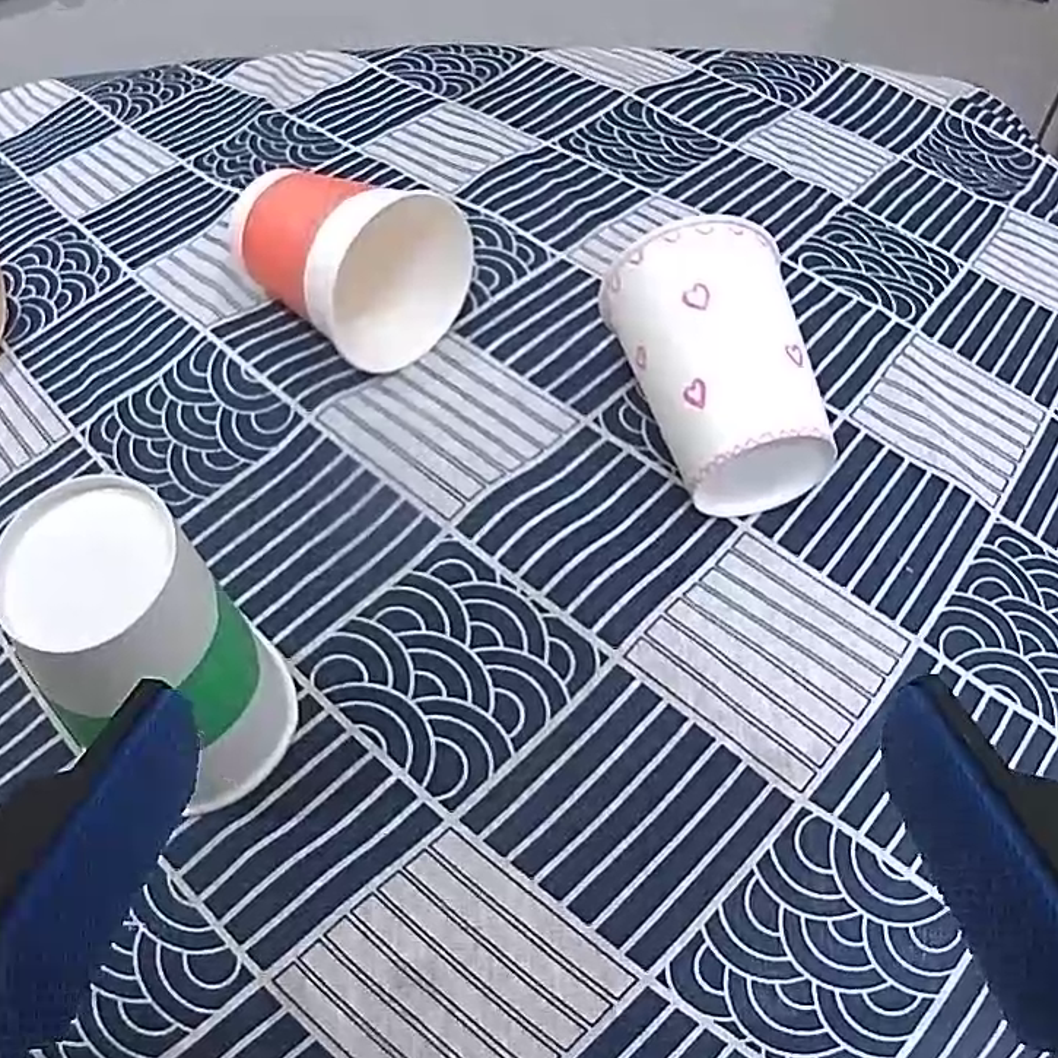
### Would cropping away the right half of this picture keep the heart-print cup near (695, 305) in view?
no

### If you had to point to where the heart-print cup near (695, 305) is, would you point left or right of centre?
right

